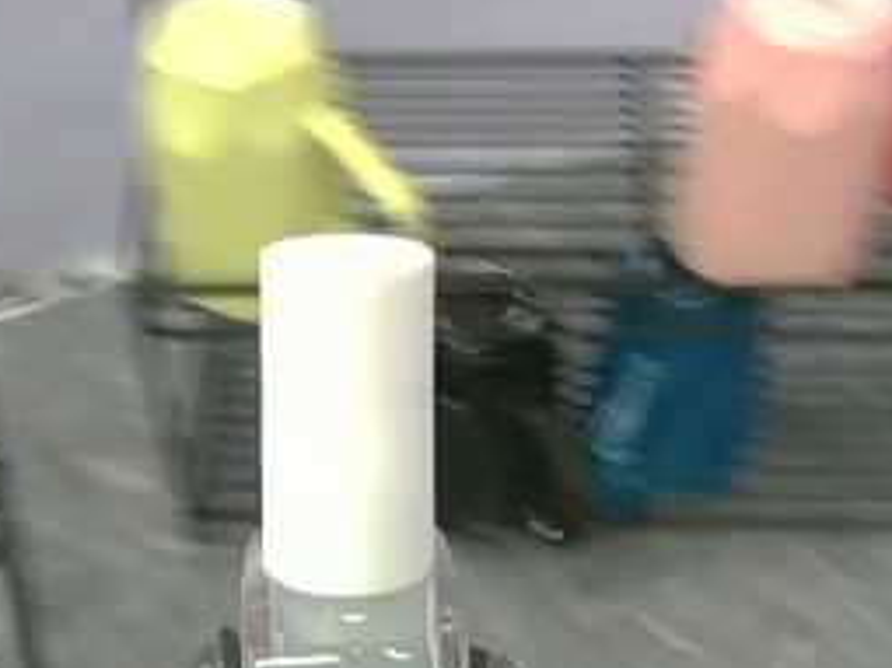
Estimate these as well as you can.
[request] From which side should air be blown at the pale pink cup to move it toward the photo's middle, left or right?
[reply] right
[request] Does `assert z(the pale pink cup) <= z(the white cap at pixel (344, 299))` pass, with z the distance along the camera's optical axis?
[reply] no
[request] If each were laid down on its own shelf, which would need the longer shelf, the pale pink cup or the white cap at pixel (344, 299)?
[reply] the pale pink cup
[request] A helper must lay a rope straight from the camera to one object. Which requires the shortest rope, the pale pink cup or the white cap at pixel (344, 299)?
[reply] the white cap
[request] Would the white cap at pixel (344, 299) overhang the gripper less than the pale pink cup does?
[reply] yes
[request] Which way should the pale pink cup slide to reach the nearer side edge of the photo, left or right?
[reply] right
